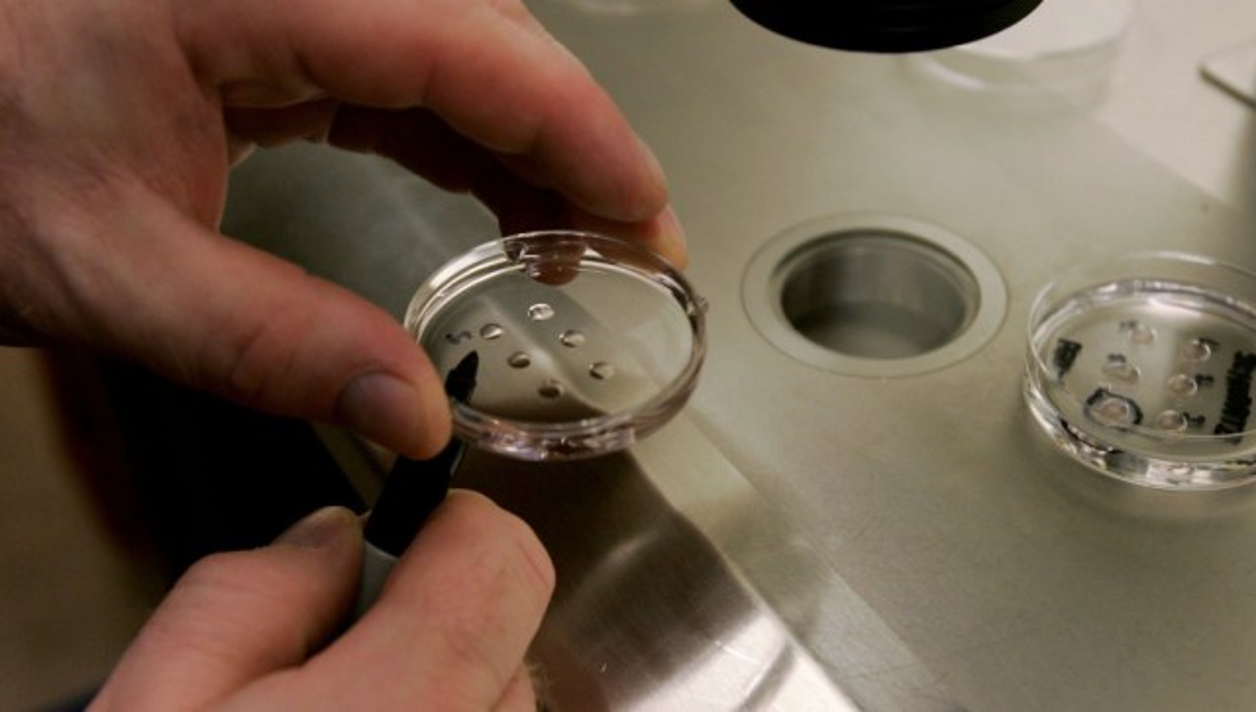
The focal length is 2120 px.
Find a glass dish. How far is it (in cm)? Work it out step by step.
Pixel: (562, 342)
Edges: (405, 322), (703, 354)
Span in the image = √((703 - 405)² + (354 - 322)²) = 300 px
Real span ≈ 5.9 cm
Distance = focal length × real span / span in the image = 2120 × 5.9 / 300 = 41.7 cm
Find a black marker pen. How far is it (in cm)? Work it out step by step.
Pixel: (411, 497)
Edges: (354, 618), (477, 356)
Span in the image = √((477 - 354)² + (618 - 356)²) = 289 px
Real span ≈ 5.2 cm
Distance = focal length × real span / span in the image = 2120 × 5.2 / 289 = 38.1 cm
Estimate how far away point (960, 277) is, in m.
0.468
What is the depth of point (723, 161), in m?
0.501
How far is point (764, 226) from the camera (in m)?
0.481
